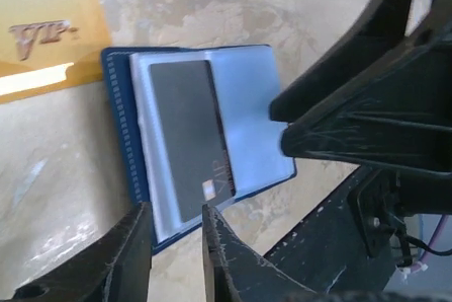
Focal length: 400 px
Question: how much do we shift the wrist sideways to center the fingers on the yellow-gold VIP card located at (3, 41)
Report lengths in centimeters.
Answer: Left by 7.7 cm

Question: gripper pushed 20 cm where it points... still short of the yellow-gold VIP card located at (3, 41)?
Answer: No

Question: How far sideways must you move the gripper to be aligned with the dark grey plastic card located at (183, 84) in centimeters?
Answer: Right by 0.1 cm

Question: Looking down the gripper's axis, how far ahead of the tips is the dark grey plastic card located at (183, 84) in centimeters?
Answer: About 9.1 cm

